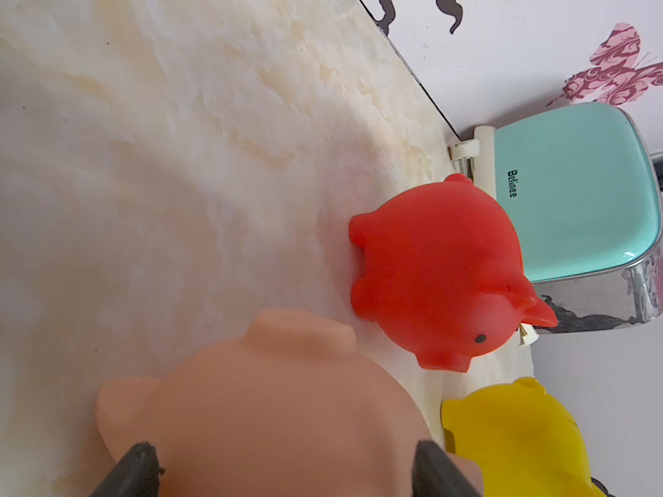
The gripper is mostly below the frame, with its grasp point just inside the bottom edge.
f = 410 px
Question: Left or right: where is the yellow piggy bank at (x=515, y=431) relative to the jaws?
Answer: right

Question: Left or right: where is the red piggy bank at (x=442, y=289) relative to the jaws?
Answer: right

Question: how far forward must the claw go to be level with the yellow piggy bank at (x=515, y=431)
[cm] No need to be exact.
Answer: about 17 cm

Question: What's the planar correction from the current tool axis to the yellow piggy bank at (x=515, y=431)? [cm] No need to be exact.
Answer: right by 19 cm and down by 19 cm

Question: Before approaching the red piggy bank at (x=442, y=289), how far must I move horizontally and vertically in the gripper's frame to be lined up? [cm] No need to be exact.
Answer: right by 10 cm and down by 5 cm

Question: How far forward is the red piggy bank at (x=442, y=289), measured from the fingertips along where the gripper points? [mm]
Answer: about 140 mm

